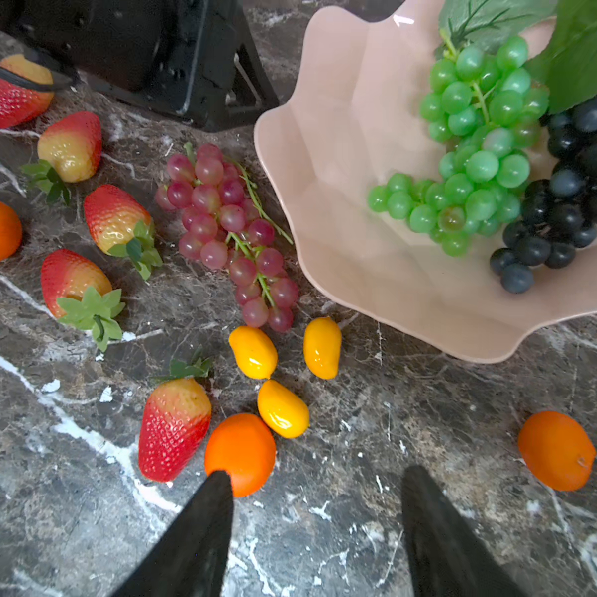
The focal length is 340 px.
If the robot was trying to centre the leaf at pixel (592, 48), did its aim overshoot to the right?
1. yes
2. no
2
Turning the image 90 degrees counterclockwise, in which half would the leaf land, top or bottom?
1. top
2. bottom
1
